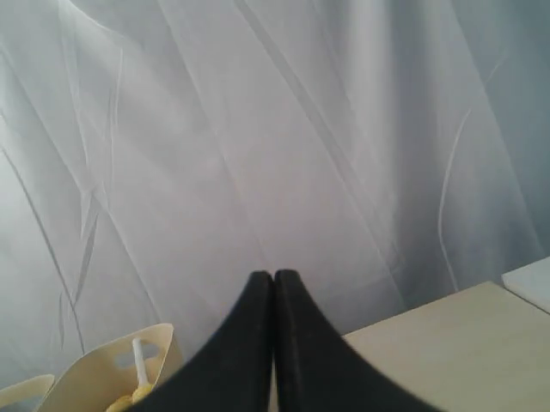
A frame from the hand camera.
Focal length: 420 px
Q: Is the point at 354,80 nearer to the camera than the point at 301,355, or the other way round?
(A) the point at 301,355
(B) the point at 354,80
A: (A) the point at 301,355
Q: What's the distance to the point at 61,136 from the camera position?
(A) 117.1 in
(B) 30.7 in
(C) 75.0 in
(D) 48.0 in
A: (B) 30.7 in
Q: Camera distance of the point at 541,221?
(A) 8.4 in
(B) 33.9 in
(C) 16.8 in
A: (B) 33.9 in
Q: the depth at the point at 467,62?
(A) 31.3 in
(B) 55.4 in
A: (A) 31.3 in
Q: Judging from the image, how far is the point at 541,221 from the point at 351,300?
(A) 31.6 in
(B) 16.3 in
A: (B) 16.3 in
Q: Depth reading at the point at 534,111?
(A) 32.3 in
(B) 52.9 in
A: (A) 32.3 in
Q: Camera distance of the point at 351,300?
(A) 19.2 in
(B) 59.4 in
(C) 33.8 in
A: (C) 33.8 in
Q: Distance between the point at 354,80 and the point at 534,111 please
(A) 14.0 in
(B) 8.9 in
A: (A) 14.0 in
